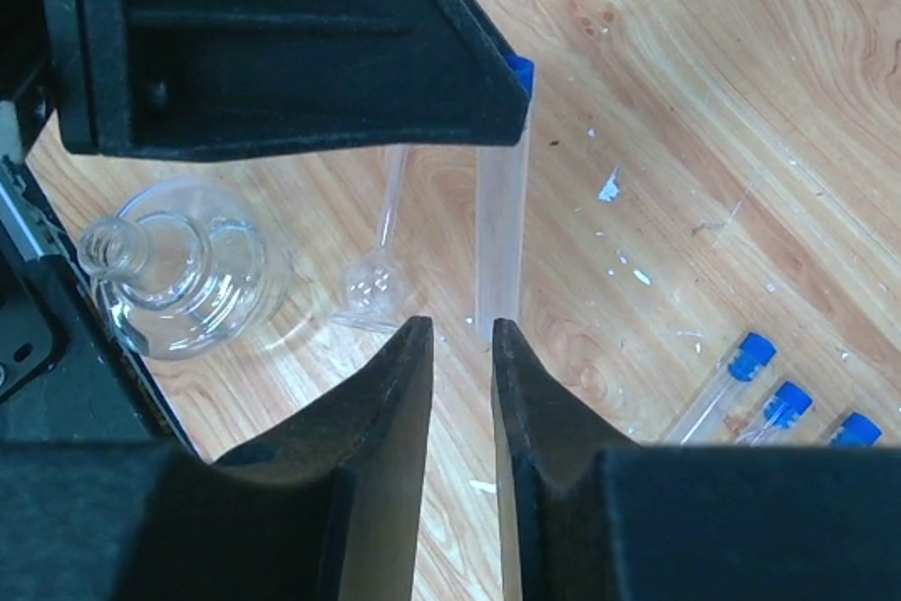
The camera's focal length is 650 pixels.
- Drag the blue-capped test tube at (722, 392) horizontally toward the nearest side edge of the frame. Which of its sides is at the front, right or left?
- Right.
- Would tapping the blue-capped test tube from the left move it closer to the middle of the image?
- No.
